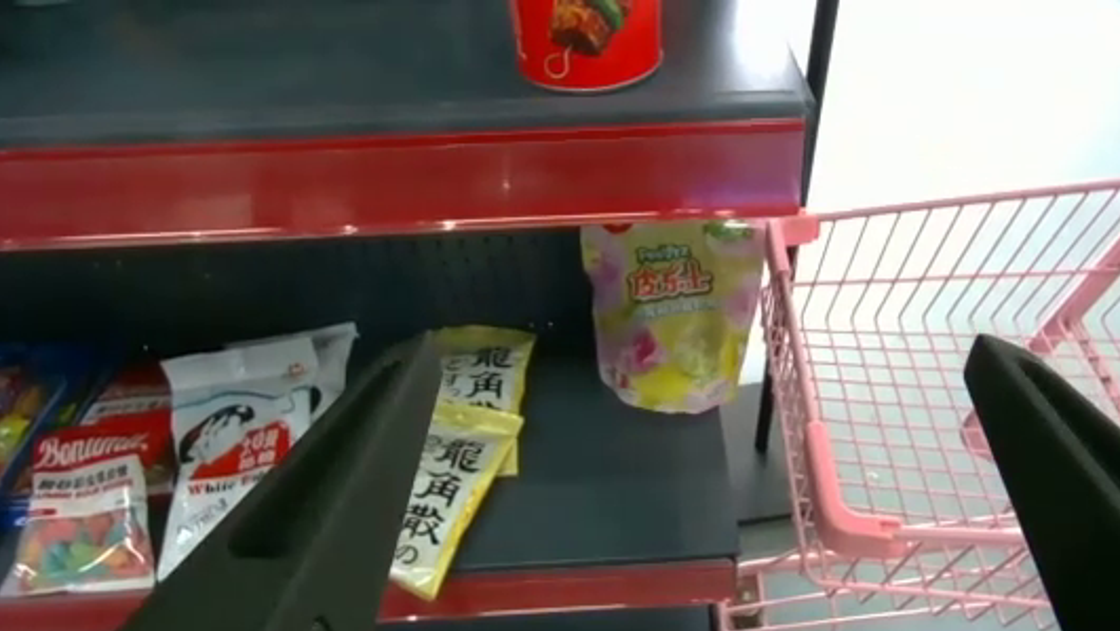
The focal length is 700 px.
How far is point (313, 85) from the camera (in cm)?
30.7
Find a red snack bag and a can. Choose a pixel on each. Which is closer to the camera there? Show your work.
Red snack bag: pixel (85, 549), depth: about 61.3 cm
Can: pixel (591, 49), depth: about 28.3 cm
Depths: 28.3 < 61.3
Closer: can
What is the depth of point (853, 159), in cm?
215.0
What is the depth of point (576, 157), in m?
0.290
